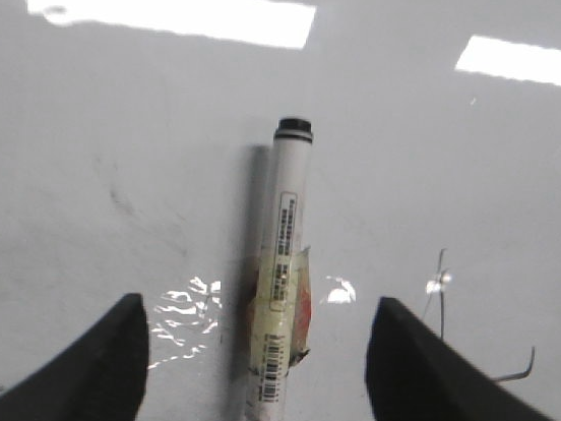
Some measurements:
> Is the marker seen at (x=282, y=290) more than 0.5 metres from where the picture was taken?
no
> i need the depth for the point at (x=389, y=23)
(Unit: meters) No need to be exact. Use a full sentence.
The point at (x=389, y=23) lies at roughly 0.23 metres from the camera.
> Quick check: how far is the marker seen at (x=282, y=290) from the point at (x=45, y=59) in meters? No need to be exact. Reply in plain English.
Straight-line distance, the marker seen at (x=282, y=290) to the point at (x=45, y=59): 0.11 metres.
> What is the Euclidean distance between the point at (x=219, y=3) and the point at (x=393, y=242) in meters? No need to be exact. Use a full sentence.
The point at (x=393, y=242) lies at a distance from the point at (x=219, y=3) of about 0.13 metres.
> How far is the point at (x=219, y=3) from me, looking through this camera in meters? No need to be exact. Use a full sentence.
From where the picture was taken, the point at (x=219, y=3) is about 0.19 metres away.
